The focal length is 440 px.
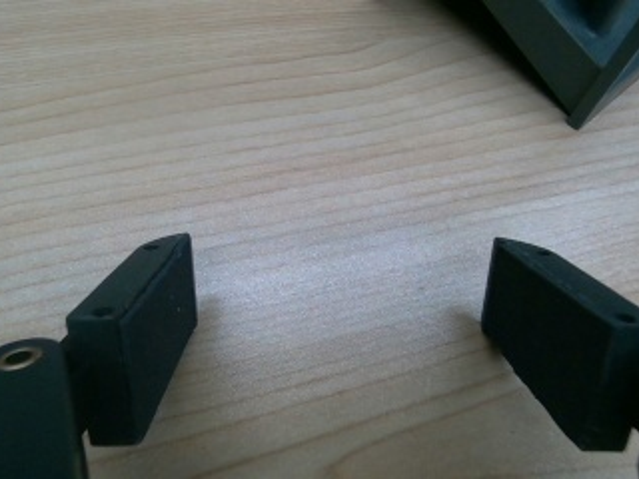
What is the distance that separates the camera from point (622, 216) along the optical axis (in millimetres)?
125

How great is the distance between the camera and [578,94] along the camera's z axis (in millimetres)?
137

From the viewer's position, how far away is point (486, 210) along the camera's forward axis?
0.406ft

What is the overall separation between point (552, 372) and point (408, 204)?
2.38 inches

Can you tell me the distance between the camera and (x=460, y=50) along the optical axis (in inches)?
6.19

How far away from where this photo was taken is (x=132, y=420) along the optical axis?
0.063m

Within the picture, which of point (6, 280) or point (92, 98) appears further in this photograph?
point (92, 98)

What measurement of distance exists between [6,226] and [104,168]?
0.030m

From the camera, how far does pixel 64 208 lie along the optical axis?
11.7 centimetres

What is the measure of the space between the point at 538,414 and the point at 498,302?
30 millimetres

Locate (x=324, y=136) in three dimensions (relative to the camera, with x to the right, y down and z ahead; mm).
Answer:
(1, -32, 134)

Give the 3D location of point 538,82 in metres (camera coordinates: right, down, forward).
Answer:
(0.074, -0.053, 0.150)

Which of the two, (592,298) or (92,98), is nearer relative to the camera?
(592,298)

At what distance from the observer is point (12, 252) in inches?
4.32

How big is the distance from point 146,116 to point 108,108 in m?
0.013

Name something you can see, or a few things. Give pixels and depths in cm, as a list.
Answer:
- basket (598, 48): 12.8 cm

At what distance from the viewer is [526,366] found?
81mm
